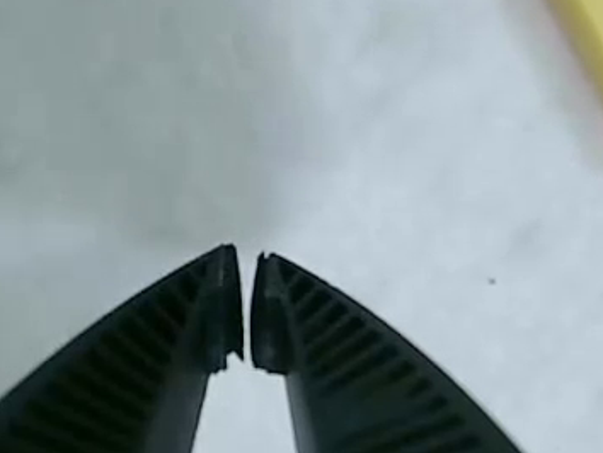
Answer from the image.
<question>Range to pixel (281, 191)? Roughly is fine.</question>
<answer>13 centimeters</answer>
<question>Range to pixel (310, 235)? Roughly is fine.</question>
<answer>14 centimeters</answer>
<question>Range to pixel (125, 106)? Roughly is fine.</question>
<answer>12 centimeters</answer>
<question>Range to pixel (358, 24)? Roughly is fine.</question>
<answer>12 centimeters</answer>
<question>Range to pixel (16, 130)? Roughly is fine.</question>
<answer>12 centimeters</answer>
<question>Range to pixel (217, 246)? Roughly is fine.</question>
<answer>14 centimeters</answer>
